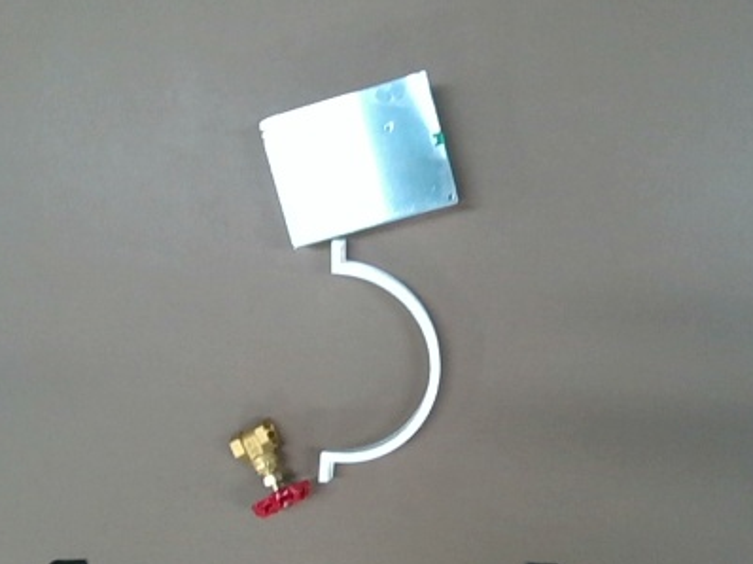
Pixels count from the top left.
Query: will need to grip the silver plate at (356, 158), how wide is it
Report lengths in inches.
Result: 5.1in
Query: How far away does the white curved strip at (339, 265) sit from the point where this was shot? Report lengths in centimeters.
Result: 58.0cm
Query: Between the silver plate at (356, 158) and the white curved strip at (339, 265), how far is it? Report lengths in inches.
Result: 3.3in
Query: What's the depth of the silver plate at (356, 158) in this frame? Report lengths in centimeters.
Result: 54.9cm
